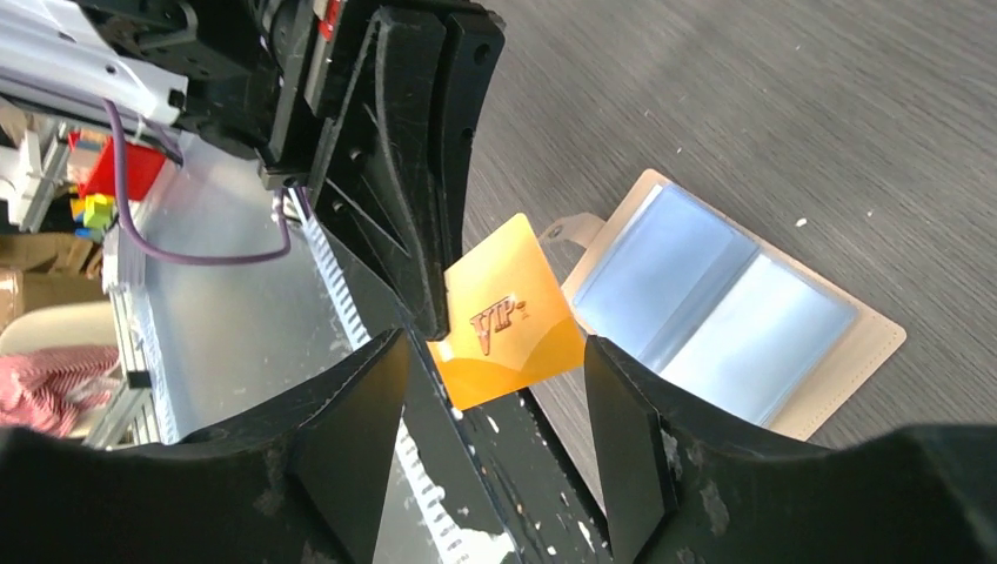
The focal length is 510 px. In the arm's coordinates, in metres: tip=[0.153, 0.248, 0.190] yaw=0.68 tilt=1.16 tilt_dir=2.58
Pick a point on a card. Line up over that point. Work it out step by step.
Card: pixel (514, 343)
Spot straight below the gripper: (543, 345)
Offset right in the image: about -0.014 m
Offset up in the image: about 0.001 m
Image right, in the arm's axes = (cos(yaw), sin(yaw)) = (cos(0.68), sin(0.68)) = (0.778, 0.629)
Image up, in the arm's axes = (-sin(yaw), cos(yaw)) = (-0.629, 0.778)
Move = offset right * image right + offset up * image up = -0.014 * (0.778, 0.629) + 0.001 * (-0.629, 0.778) = (-0.012, -0.008) m
New position = tip + move = (0.153, 0.248) + (-0.012, -0.008) = (0.141, 0.240) m
Length of the move = sqrt((-0.012)^2 + (-0.008)^2) = 0.014 m
Already lined up (within 0.02 m)? 0.014 < 0.02, so yes
